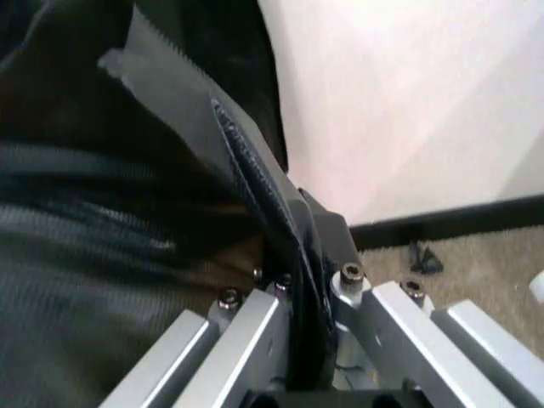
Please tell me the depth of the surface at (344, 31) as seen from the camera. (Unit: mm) Approx. 338 mm
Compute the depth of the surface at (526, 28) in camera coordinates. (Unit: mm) Approx. 323 mm
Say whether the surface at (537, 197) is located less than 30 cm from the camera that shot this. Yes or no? No
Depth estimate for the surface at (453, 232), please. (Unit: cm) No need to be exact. Approx. 49 cm
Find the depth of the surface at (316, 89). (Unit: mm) Approx. 381 mm
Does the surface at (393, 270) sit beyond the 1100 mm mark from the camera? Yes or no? No
